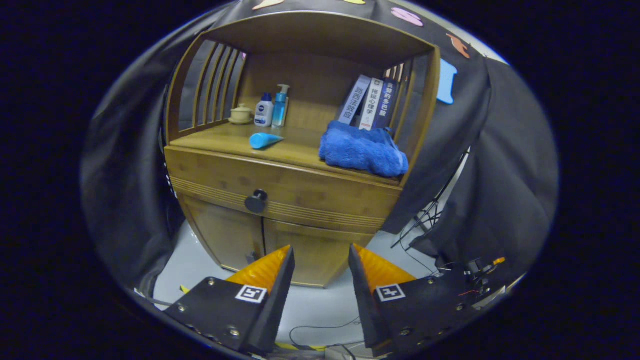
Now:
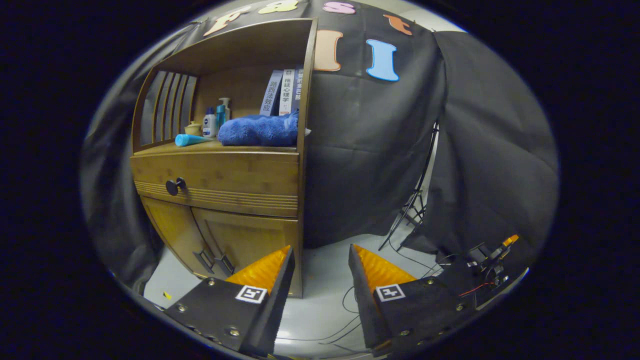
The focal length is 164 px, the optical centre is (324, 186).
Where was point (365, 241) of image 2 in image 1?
[379, 238]
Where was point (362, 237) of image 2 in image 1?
[378, 234]
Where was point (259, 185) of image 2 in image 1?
[359, 209]
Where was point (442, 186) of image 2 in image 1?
[458, 202]
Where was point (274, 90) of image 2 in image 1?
[359, 97]
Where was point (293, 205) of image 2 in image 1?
[378, 224]
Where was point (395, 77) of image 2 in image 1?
[451, 100]
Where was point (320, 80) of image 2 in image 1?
hidden
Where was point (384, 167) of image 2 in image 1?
[418, 178]
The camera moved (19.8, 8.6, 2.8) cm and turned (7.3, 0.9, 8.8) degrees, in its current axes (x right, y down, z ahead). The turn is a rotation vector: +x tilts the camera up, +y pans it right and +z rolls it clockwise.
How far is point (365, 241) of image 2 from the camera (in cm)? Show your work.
Match in image 1: (379, 238)
Lens distortion: too large to triangulate
Estimated depth: about 104.3 cm
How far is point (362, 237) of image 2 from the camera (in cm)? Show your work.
Match in image 1: (378, 234)
Lens distortion: too large to triangulate
Estimated depth: about 109.1 cm
